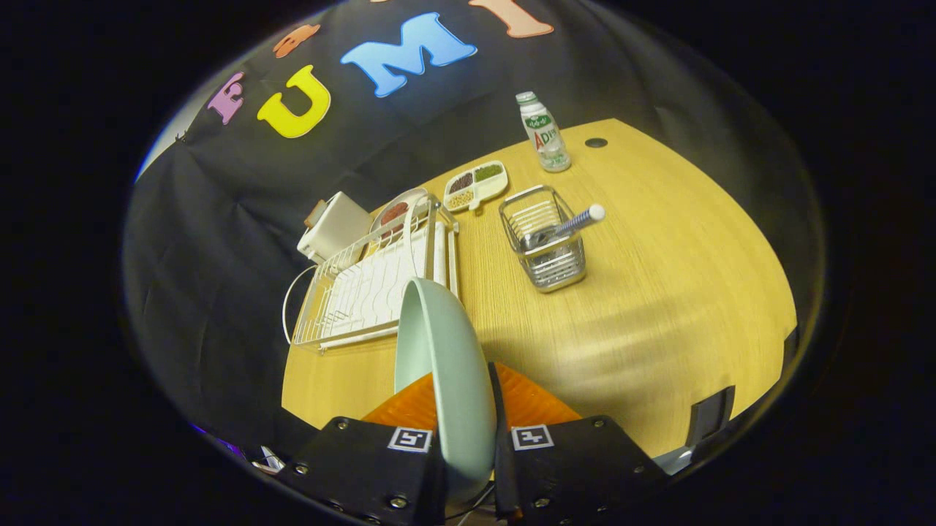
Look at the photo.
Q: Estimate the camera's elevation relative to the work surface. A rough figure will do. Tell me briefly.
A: It's 0.26 meters up.
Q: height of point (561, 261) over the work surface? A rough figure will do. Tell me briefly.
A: Its height is 0.03 meters.
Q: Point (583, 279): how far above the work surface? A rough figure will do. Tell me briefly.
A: Its height is 0.00 meters.
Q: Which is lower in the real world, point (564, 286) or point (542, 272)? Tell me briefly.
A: Point (564, 286) is lower.
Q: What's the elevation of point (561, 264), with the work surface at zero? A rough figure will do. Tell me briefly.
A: It's 0.03 meters up.
